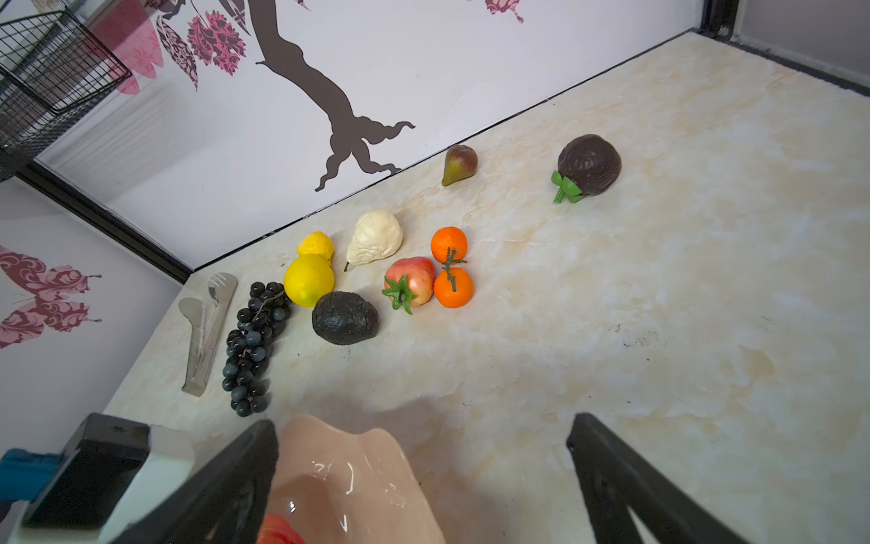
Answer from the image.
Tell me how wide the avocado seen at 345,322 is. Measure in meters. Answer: roughly 0.076 m
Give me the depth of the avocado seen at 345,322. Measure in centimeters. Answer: 34.4 cm from the camera.
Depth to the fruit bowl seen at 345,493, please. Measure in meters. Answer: That's 0.248 m.
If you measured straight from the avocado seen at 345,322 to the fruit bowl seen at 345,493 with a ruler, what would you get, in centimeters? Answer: ~14.9 cm
